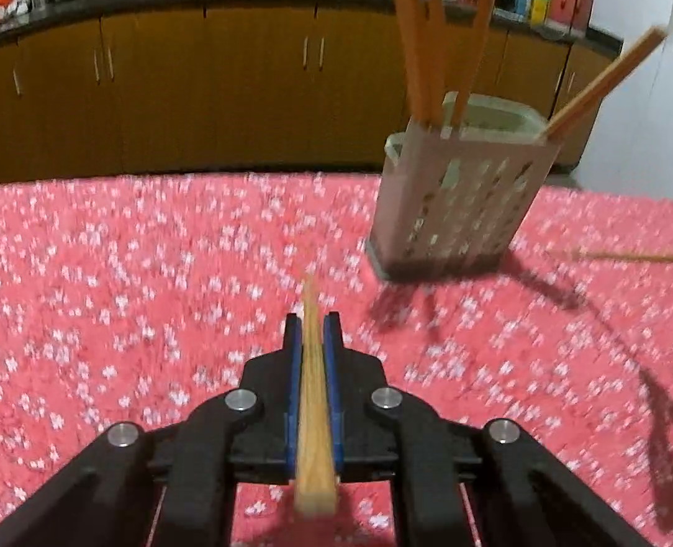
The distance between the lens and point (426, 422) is 75mm.
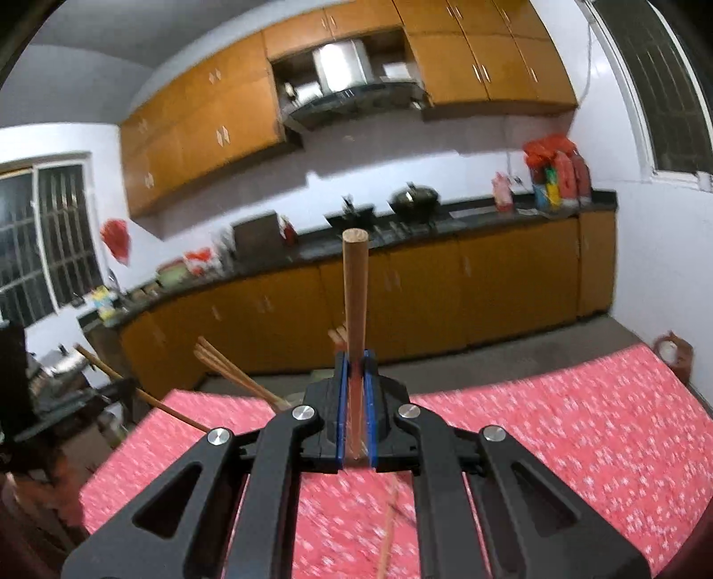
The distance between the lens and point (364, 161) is 1766mm.
